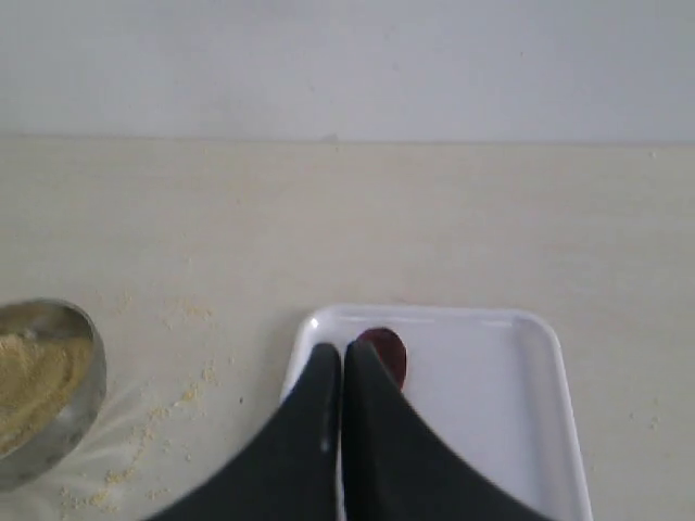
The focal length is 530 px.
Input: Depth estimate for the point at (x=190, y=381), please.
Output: 42.1 centimeters
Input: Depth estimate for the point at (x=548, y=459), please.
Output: 34.2 centimeters
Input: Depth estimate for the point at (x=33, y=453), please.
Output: 32.4 centimeters
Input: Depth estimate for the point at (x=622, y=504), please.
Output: 31.9 centimeters
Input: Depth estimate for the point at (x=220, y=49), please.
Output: 59.9 centimeters
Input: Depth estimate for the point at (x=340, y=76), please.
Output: 59.0 centimeters
